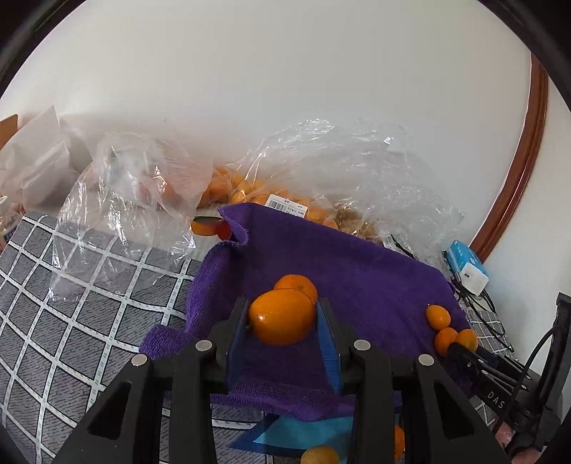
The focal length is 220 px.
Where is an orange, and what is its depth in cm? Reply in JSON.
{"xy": [282, 316], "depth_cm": 10.2}
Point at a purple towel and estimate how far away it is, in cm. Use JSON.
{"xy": [357, 271], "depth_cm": 27.7}
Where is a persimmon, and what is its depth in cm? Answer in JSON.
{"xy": [211, 227], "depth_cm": 26.3}
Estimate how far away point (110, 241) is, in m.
0.171
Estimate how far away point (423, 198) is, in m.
0.332
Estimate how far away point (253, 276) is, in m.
0.214
